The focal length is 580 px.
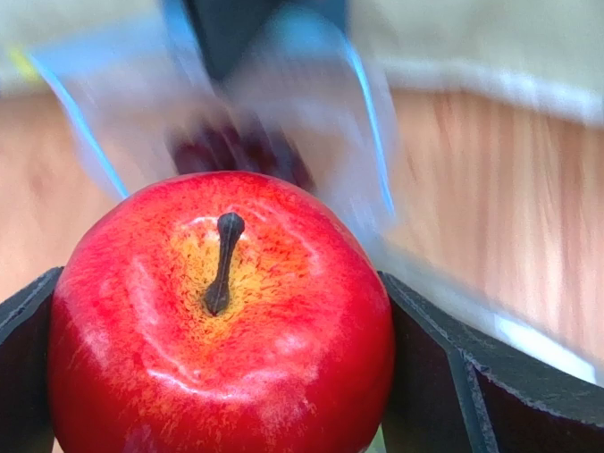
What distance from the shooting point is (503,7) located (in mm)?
420

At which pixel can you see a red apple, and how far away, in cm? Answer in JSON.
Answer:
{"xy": [222, 347], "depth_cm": 10.4}

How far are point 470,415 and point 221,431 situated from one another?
40mm

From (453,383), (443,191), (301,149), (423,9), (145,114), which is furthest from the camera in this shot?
(145,114)

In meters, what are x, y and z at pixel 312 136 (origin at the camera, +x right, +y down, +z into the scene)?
(0.007, -0.082, 0.530)

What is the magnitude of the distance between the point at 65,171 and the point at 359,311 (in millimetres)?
528

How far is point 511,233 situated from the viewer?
1.531 feet

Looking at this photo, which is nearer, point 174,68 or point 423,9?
point 423,9

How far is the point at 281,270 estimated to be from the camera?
4.53 inches

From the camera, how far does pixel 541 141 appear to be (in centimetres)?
48.7

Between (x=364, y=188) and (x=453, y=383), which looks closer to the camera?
(x=453, y=383)

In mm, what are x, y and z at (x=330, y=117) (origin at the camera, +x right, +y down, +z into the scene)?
(24, -99, 532)

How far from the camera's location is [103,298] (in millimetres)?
109

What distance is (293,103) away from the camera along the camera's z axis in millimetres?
546

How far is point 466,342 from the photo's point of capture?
0.104 meters

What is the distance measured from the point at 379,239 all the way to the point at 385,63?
0.140 m

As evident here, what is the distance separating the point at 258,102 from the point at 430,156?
0.551 ft

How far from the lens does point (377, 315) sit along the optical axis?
120 millimetres
